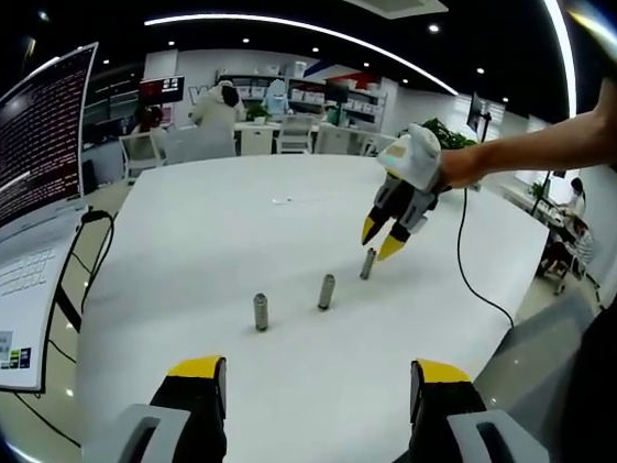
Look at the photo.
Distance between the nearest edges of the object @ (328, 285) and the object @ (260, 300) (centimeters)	8 cm
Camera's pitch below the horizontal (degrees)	30°
